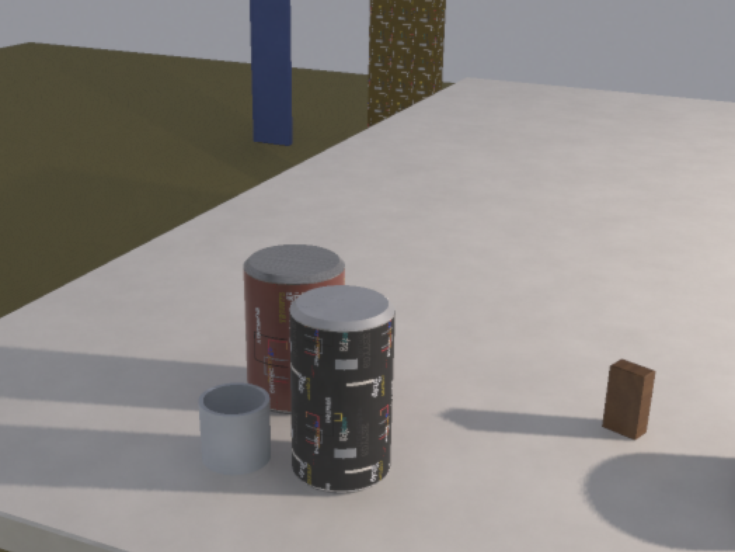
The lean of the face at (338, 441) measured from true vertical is 0°.
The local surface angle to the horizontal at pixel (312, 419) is 90°.
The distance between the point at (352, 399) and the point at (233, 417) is 8.5 centimetres.
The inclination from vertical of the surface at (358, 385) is 0°.
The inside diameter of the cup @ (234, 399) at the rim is 4.1 centimetres.
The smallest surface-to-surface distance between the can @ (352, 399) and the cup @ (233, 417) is 1.7 centimetres.
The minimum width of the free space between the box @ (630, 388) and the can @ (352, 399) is 16.6 centimetres.
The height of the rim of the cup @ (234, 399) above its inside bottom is 3.9 centimetres.
